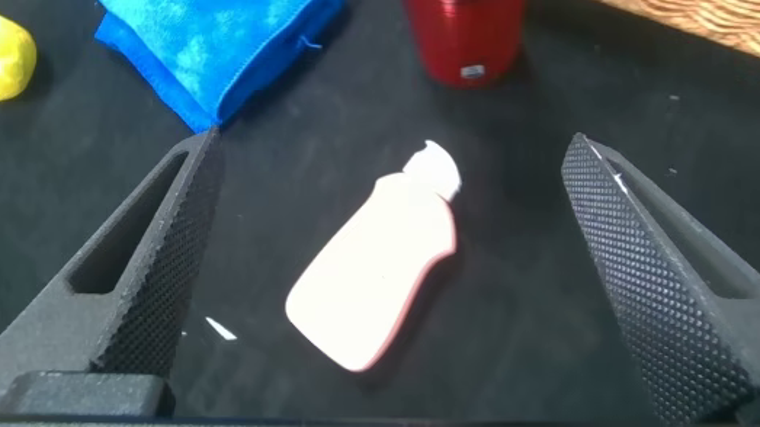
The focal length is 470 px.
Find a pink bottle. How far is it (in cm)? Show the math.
Pixel: (377, 273)
Opposite edges: (317, 346), (457, 170)
Span in pixels = √((457 − 317)² + (346 − 170)²) = 225 px
Real span ≈ 11.2 cm
Depth = focal length × real span ÷ span in pixels = 470 × 11.2 ÷ 225 = 23.4 cm
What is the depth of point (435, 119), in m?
0.268
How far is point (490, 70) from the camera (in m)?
0.252
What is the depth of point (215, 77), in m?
0.273
